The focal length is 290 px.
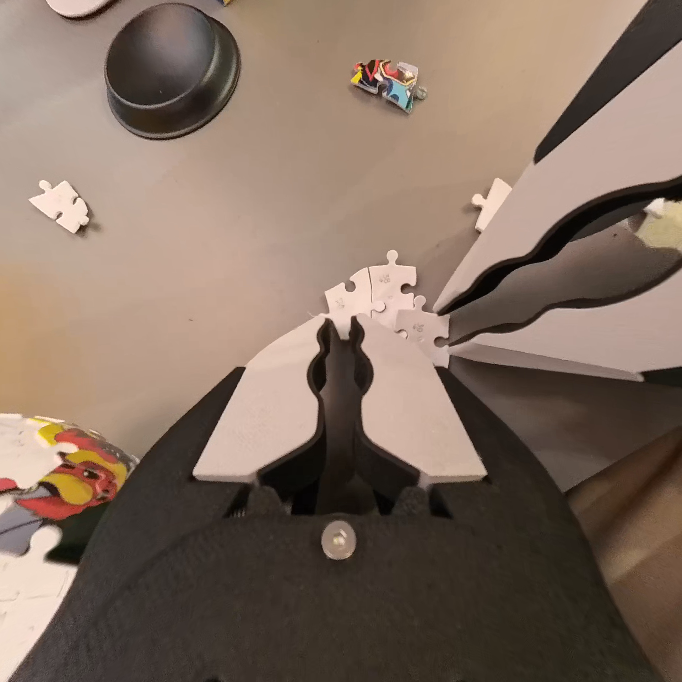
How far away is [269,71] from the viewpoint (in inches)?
6.96

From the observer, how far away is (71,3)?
0.200 metres

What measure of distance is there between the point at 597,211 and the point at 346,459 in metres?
0.131

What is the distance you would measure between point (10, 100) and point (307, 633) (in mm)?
346

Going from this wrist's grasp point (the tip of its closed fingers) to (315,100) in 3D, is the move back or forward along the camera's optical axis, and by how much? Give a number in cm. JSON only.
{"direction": "forward", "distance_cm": 2.7}

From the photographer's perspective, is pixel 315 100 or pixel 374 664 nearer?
pixel 374 664

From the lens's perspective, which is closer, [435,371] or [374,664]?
[374,664]

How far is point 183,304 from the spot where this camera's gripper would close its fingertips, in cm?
9.2

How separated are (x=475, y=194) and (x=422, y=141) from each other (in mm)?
43

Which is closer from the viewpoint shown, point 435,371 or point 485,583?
point 485,583

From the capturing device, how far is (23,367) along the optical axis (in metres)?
0.169

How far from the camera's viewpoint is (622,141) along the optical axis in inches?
2.66

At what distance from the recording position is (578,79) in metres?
0.152

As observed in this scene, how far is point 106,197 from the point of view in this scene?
179 mm

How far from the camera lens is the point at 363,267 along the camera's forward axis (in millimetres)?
152

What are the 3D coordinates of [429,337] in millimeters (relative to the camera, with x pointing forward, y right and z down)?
(141, 44, -2)

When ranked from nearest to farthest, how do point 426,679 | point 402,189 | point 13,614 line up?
1. point 426,679
2. point 13,614
3. point 402,189

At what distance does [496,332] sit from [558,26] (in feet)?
0.626

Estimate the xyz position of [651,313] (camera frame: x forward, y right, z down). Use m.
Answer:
(0.068, 0.073, -0.006)

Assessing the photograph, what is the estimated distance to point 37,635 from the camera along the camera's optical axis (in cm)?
6.5

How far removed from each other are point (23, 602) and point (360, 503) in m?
0.110

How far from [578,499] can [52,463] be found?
0.233m

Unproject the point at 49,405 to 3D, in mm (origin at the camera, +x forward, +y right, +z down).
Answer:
(163, -167, 37)

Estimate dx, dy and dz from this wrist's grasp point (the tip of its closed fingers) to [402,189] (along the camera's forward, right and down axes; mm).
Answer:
(13, 33, -72)

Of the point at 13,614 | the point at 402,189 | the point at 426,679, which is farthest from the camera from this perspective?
the point at 402,189

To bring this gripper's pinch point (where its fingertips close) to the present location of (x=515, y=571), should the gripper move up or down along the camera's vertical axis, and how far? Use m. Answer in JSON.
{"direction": "down", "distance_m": 0.047}

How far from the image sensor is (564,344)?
0.083 meters
